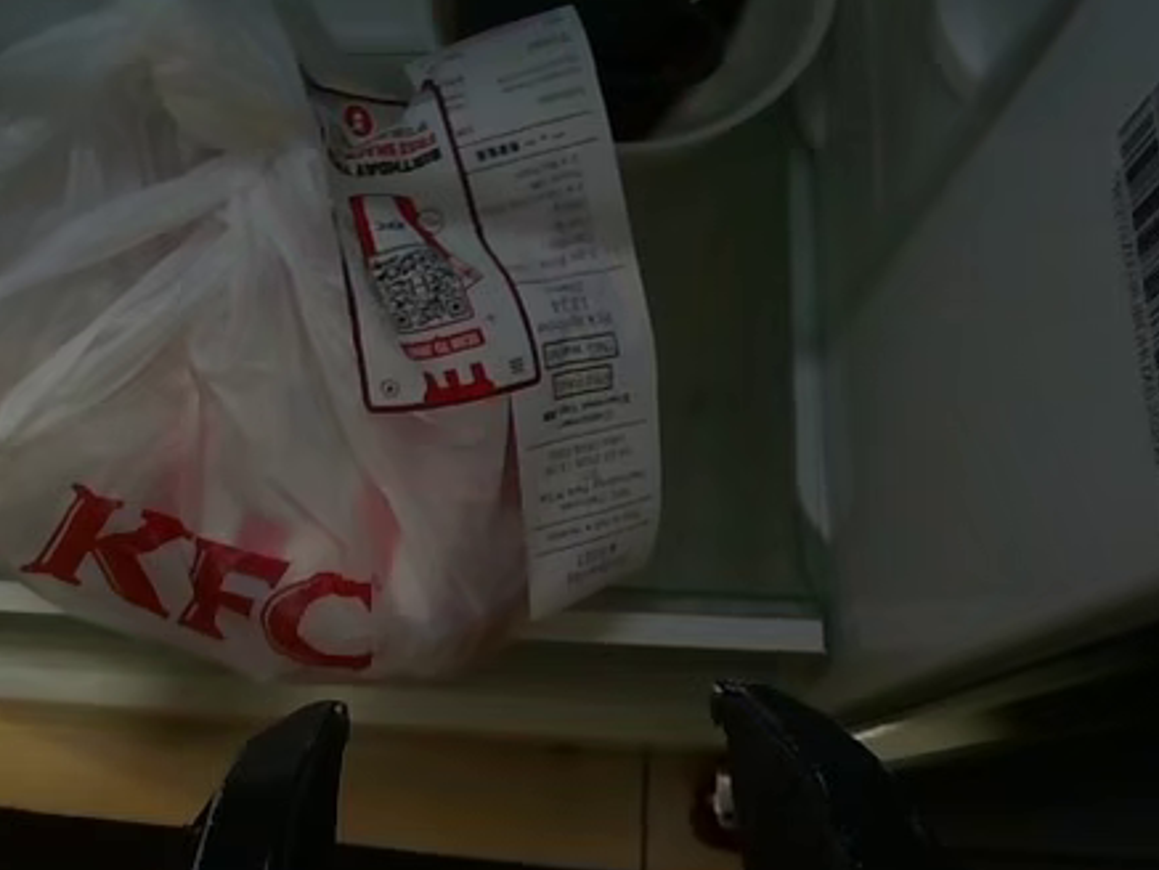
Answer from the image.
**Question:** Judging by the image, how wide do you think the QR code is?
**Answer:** 2.5 cm

